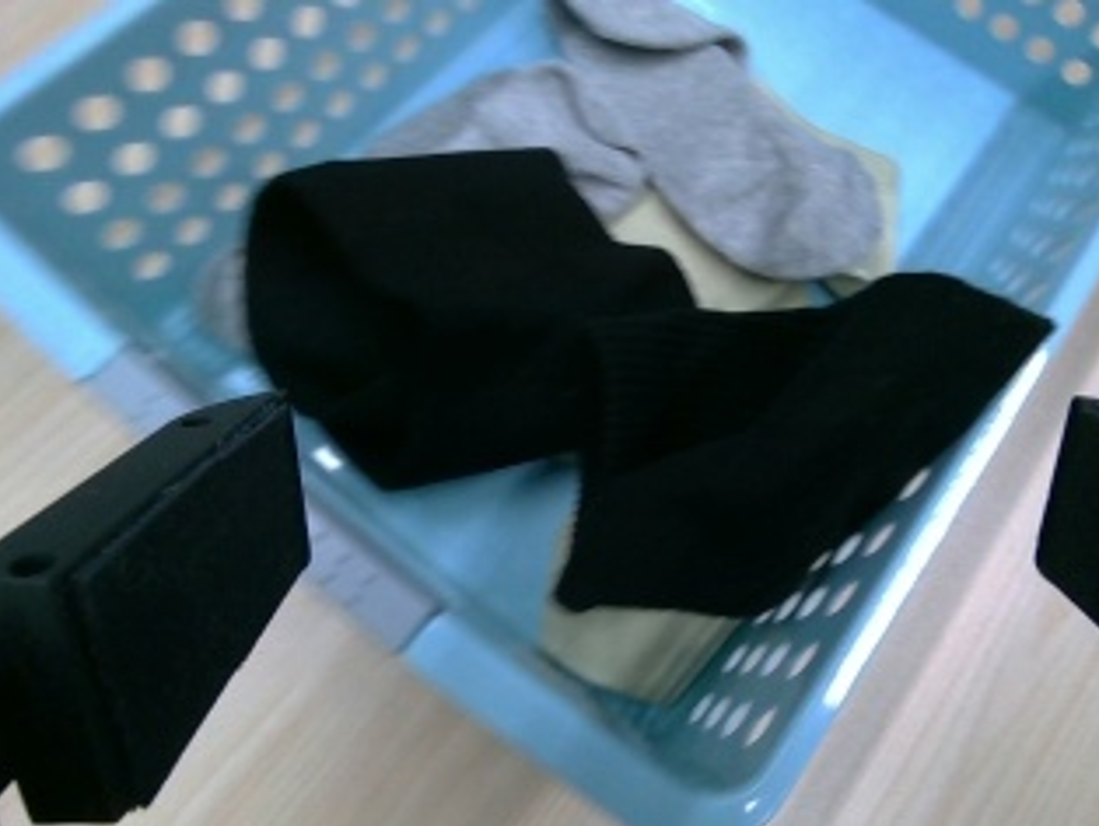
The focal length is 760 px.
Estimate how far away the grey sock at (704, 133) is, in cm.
25.0
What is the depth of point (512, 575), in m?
0.22
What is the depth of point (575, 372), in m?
0.20
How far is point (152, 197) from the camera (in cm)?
20.2
